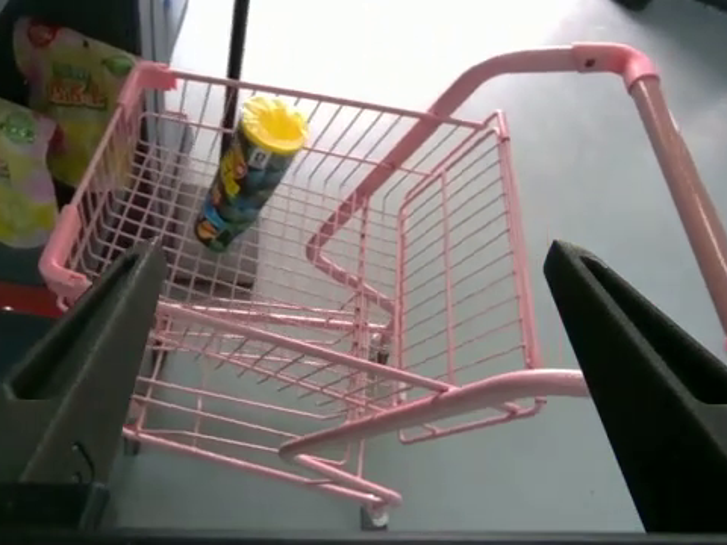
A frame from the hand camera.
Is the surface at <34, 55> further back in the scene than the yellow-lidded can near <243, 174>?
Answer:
yep
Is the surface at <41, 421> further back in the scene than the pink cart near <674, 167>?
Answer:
nope
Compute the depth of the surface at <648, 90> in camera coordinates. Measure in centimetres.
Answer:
It's roughly 56.7 cm from the lens.
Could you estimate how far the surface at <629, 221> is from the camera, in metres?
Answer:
2.061 m.
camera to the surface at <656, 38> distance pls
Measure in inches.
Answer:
That's 114.0 in.
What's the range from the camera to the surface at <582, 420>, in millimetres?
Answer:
1415 mm from the camera.
